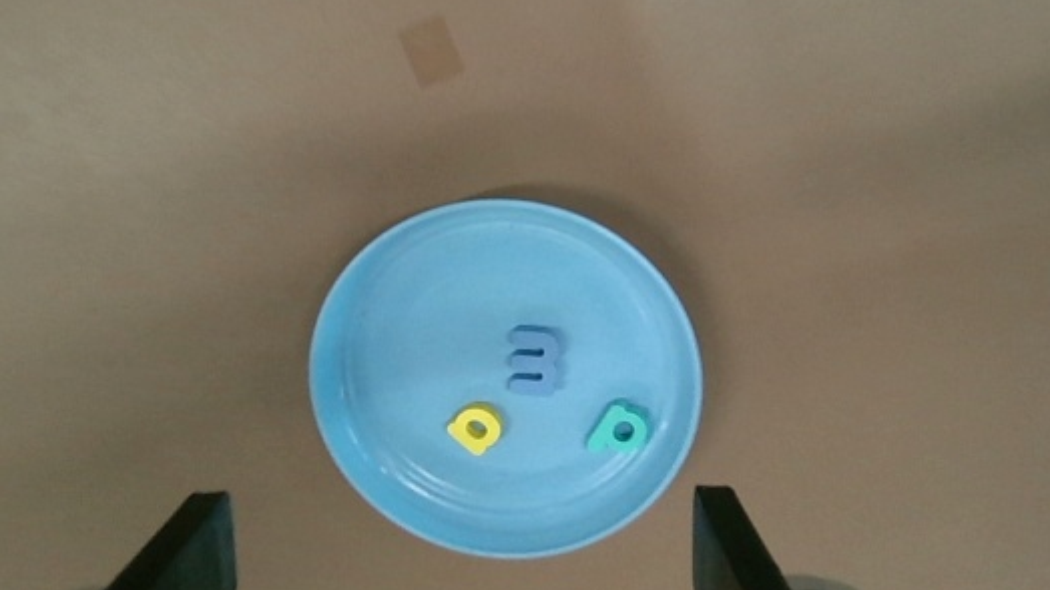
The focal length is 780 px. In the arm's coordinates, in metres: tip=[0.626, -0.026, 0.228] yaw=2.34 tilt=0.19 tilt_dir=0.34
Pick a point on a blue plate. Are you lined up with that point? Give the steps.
Blue plate: pixel (422, 312)
Spot straight below the gripper: (531, 218)
Error right in the picture ≈ -0.058 m
Error up in the picture ≈ -0.053 m
Picture right, in the arm's axes = (cos(yaw), sin(yaw)) = (cos(2.34), sin(2.34)) = (-0.696, 0.718)
Picture up, in the arm's axes = (-sin(yaw), cos(yaw)) = (-0.718, -0.696)
Move = error right · picture right + error up · picture up = -0.058 · (-0.696, 0.718) + (-0.053) · (-0.718, -0.696) = (0.078, -0.005) m
New position = tip + move = (0.626, -0.026) + (0.078, -0.005) = (0.704, -0.031) m
Distance to move = √(0.078² + (-0.005)²) = 0.078 m
Lined up (within 0.02 m)? 0.078 ≥ 0.02, so no
